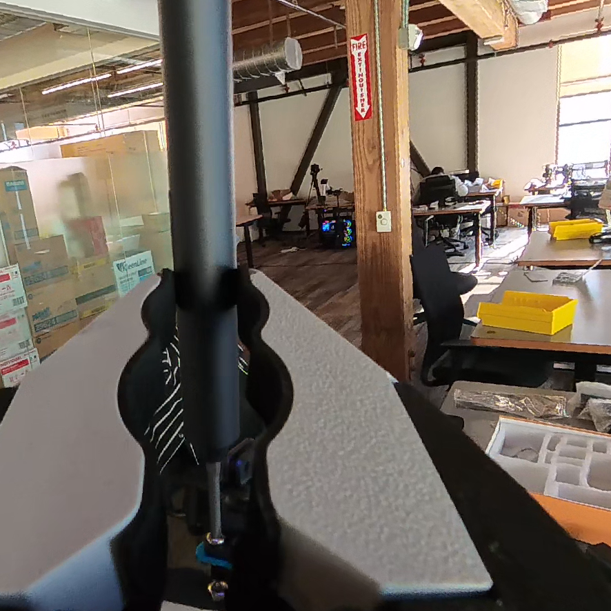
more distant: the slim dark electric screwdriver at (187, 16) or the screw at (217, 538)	screw
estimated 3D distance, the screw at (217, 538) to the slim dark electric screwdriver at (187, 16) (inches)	6.2
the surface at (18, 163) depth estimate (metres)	2.718
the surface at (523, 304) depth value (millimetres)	2520
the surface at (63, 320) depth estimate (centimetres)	299.4
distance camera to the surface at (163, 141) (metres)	3.765
